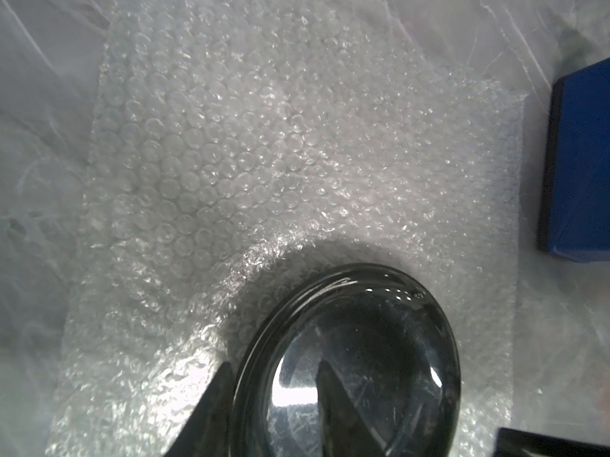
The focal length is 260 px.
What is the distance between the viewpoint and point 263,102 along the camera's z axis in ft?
0.474

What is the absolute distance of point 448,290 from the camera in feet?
0.641

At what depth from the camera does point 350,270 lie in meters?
0.148

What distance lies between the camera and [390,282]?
0.516ft

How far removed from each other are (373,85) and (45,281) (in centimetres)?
21.0

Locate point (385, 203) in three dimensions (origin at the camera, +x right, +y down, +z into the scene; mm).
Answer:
(53, -16, 175)

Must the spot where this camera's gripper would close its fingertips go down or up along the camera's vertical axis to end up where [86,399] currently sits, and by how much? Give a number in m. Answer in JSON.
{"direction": "down", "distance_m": 0.024}

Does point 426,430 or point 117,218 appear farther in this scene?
point 426,430

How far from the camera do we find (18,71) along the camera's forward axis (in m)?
0.103

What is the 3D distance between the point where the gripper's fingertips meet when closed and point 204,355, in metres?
0.059

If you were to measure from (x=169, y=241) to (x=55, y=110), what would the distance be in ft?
0.248

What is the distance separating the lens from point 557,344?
25.1cm

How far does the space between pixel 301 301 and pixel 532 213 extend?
0.231 m

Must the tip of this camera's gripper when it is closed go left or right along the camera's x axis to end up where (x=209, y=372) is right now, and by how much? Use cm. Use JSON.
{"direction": "left", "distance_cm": 4.3}

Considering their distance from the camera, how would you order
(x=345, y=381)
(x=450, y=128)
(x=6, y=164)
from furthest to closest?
1. (x=450, y=128)
2. (x=345, y=381)
3. (x=6, y=164)

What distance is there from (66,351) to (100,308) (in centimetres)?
2.2

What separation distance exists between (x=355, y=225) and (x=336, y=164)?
0.125 ft

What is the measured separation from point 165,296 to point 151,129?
79 millimetres

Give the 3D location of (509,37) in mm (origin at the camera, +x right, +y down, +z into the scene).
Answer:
(175, -155, 236)

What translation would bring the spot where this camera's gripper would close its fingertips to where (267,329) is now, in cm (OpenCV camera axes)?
(-1.2, -0.2, 3.4)

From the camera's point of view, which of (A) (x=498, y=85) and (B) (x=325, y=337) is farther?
(A) (x=498, y=85)

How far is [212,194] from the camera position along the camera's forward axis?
134 millimetres

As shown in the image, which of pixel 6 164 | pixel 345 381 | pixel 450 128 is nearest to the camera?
pixel 6 164

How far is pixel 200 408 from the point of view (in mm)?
70

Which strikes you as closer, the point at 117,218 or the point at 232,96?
the point at 117,218

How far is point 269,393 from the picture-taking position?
13.2cm

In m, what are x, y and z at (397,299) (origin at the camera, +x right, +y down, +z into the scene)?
(0.055, 0.040, 0.160)
